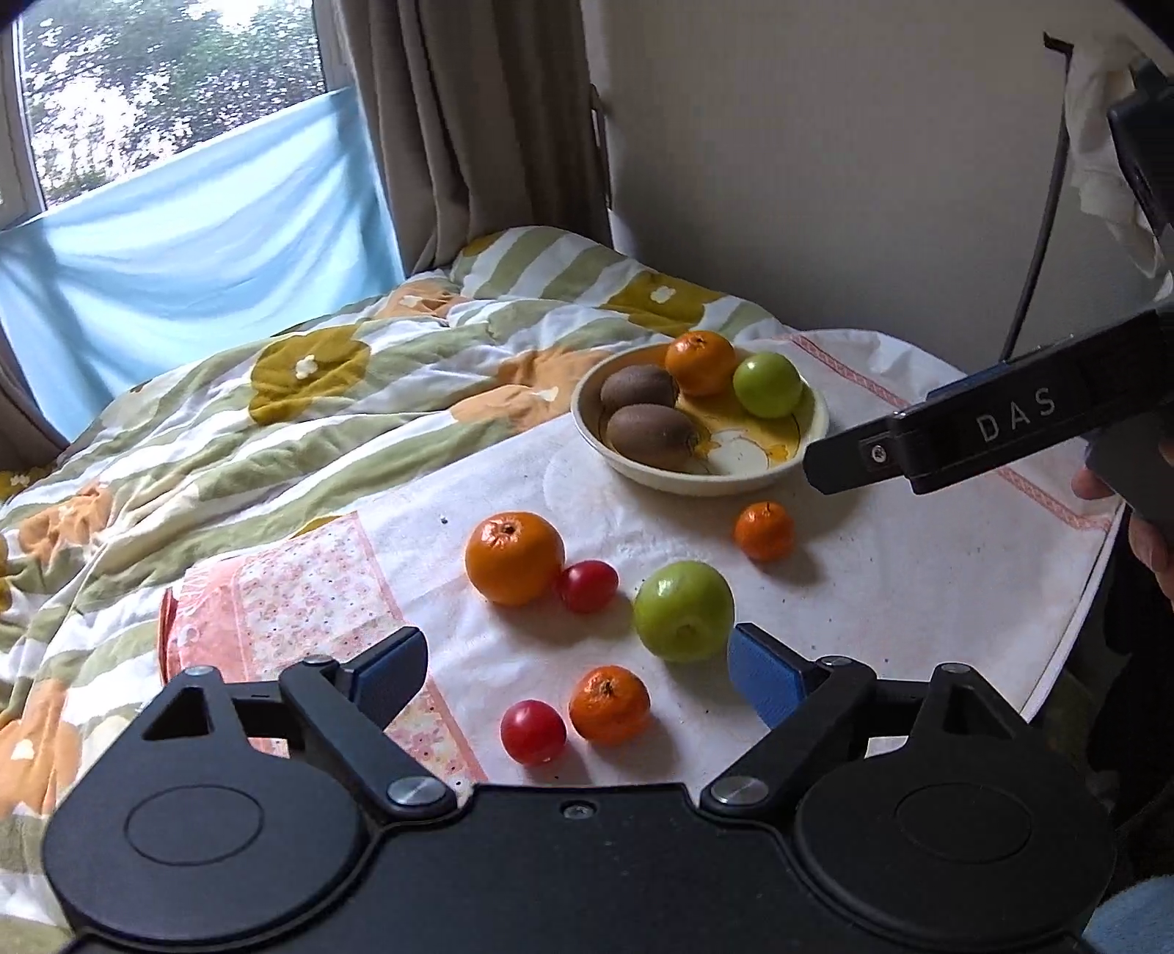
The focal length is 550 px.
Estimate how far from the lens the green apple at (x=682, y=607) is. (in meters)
approx. 0.257 m
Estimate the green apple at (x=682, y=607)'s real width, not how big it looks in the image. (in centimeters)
approx. 5.1 cm
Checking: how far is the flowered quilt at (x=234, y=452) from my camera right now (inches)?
approx. 30.5 in
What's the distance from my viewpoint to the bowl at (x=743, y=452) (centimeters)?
approx. 39.2 cm
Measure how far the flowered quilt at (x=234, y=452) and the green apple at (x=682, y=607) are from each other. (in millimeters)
approx. 820 mm
